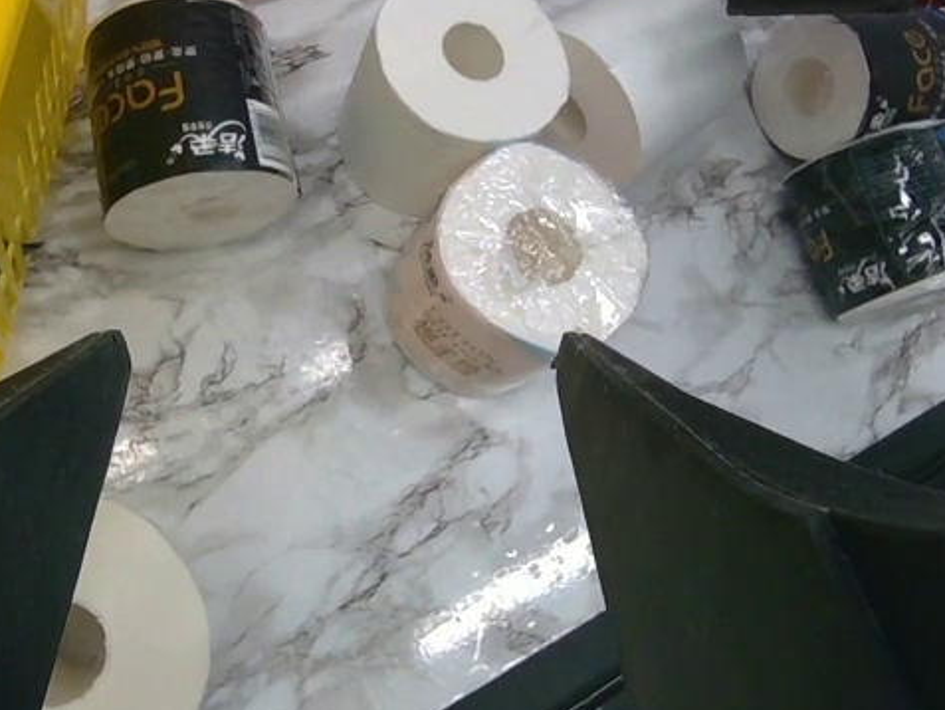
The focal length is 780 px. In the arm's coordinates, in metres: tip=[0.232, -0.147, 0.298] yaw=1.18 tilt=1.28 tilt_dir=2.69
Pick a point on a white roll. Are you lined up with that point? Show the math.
White roll: pixel (129, 633)
Spot straight below the gripper: (241, 499)
Error right in the image ≈ -0.044 m
Error up in the image ≈ -0.058 m
Image right, in the arm's axes = (cos(yaw), sin(yaw)) = (cos(1.18), sin(1.18)) = (0.381, 0.925)
Image up, in the arm's axes = (-sin(yaw), cos(yaw)) = (-0.925, 0.381)
Move = error right * image right + error up * image up = -0.044 * (0.381, 0.925) + (-0.058) * (-0.925, 0.381) = (0.037, -0.063) m
Goal = tip + move = (0.232, -0.147) + (0.037, -0.063) = (0.269, -0.210) m
Length of the move = sqrt(0.037^2 + (-0.063)^2) = 0.073 m
Lined up (within 0.02 m)? 0.073 >= 0.02, so no
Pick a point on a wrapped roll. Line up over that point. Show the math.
Wrapped roll: pixel (516, 266)
Spot straight below the gripper: (241, 499)
Error right in the image ≈ 0.116 m
Error up in the image ≈ 0.099 m
Image right, in the arm's axes = (cos(yaw), sin(yaw)) = (cos(1.18), sin(1.18)) = (0.381, 0.925)
Image up, in the arm's axes = (-sin(yaw), cos(yaw)) = (-0.925, 0.381)
Move = error right * image right + error up * image up = 0.116 * (0.381, 0.925) + 0.099 * (-0.925, 0.381) = (-0.047, 0.145) m
Goal = tip + move = (0.232, -0.147) + (-0.047, 0.145) = (0.185, -0.002) m
Length of the move = sqrt((-0.047)^2 + 0.145^2) = 0.152 m
Lined up already (within 0.02 m)? 0.152 >= 0.02, so no
